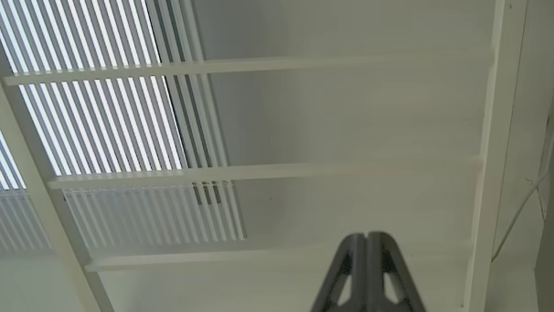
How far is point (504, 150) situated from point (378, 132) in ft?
1.07

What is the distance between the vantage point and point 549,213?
0.89 meters

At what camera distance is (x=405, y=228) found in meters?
1.08

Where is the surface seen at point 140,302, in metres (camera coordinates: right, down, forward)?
(-0.327, 0.355, 1.114)

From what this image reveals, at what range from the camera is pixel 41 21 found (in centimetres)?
87.7

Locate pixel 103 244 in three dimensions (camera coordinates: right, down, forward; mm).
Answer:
(-404, 213, 1119)

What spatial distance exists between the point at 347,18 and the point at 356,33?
0.03m

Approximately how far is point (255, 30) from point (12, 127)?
48.4cm

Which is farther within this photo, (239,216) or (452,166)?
(239,216)

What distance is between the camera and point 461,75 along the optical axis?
0.94 metres

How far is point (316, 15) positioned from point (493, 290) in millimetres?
742

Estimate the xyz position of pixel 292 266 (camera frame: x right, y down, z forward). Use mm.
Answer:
(38, 269, 1080)

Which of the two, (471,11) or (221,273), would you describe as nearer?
(471,11)

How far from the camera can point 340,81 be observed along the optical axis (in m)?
0.99

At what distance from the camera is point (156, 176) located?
938 mm

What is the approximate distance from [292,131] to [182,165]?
0.848 feet

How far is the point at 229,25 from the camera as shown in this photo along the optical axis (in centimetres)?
98.7

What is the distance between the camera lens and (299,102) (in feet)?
3.39

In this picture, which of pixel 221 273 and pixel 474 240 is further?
pixel 221 273

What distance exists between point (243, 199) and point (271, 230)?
0.339 feet

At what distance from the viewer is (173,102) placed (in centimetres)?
90.5
